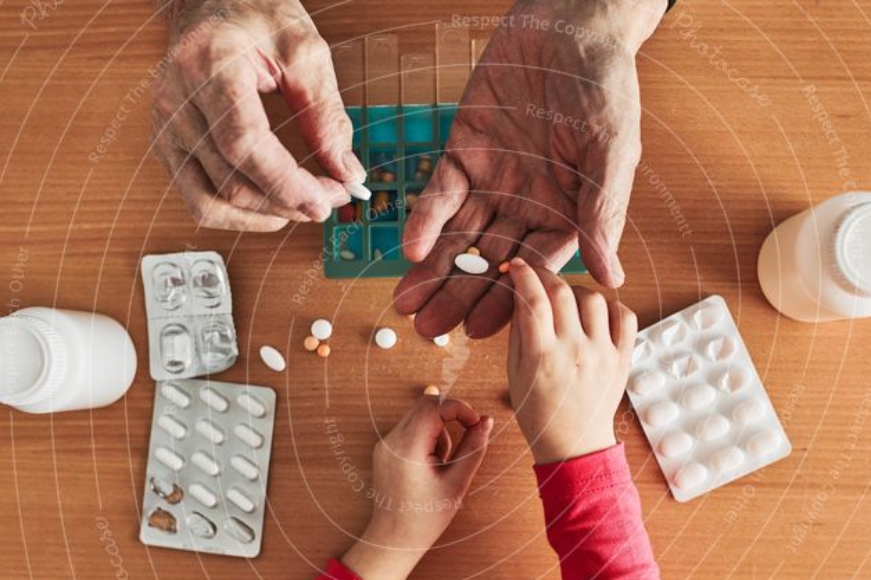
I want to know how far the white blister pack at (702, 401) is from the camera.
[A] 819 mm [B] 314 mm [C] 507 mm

C

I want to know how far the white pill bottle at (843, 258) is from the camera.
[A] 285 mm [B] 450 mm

B

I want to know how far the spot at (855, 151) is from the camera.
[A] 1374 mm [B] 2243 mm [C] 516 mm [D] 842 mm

C

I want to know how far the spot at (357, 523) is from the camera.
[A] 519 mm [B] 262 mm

A

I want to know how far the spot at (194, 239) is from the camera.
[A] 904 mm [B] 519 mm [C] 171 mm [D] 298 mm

B

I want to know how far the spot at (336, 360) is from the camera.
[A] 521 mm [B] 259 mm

A

